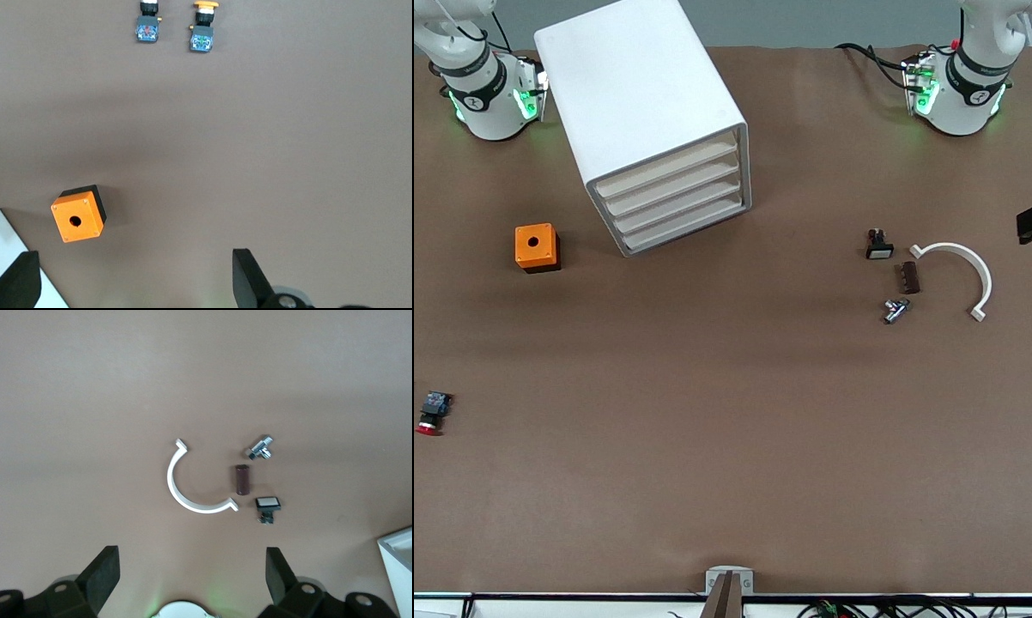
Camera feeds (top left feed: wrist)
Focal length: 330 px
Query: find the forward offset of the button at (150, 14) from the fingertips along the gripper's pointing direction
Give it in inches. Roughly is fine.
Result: The button at (150, 14) is 15 inches ahead.
